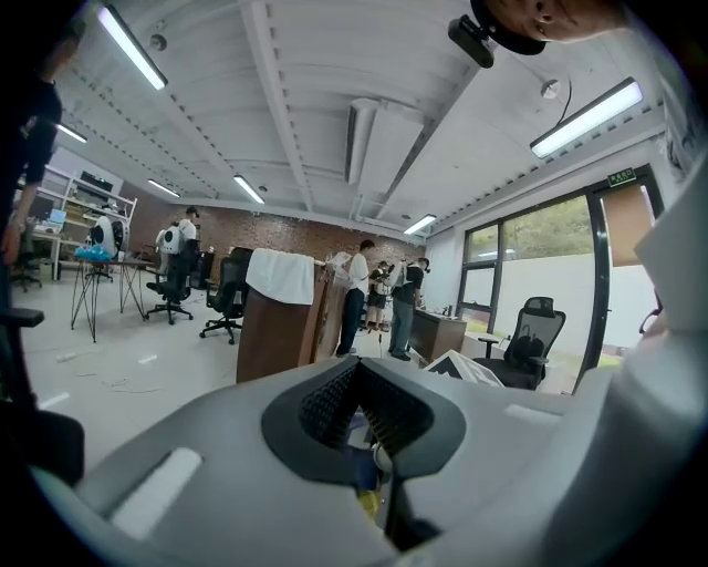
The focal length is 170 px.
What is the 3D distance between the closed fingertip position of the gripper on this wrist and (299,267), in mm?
721

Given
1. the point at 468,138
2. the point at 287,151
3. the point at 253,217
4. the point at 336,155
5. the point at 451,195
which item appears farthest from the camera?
the point at 253,217

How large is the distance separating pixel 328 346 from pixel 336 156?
106.76 inches

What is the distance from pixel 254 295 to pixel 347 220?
3.882m

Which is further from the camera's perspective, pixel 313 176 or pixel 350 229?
pixel 350 229

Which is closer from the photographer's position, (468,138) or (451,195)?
(468,138)

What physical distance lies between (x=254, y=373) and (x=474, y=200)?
12.818ft

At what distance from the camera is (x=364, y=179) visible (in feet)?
7.654

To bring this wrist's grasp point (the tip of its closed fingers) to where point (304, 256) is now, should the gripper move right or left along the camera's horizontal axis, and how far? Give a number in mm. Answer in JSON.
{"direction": "left", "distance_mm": 250}

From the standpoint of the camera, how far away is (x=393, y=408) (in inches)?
2.70

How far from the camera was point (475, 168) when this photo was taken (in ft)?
6.020

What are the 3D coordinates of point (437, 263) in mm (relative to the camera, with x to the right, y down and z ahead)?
(2074, -378, 3895)

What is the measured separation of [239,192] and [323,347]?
476.8 cm

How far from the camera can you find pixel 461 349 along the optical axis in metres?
1.906

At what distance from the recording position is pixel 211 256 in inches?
150.17

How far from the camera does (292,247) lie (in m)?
4.173

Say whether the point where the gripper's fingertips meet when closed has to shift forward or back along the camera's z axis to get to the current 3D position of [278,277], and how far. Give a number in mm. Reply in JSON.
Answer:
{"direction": "forward", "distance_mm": 658}

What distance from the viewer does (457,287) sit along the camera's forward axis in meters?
3.223

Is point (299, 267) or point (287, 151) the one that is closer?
point (299, 267)

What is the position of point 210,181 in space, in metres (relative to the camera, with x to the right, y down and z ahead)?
(-3.640, -2.461, 3.061)

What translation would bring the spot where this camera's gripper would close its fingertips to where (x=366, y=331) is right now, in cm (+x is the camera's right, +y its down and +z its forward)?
(24.6, 106.4, 325.1)

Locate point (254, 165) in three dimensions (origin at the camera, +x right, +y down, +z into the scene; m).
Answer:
(-1.942, -2.199, 2.594)

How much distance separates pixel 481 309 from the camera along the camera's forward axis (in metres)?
2.548

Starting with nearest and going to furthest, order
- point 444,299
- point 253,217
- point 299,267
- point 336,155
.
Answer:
point 299,267 < point 336,155 < point 444,299 < point 253,217

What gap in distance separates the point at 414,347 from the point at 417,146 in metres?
2.826

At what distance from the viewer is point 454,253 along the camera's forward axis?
3343 mm

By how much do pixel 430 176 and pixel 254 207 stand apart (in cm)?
441.5
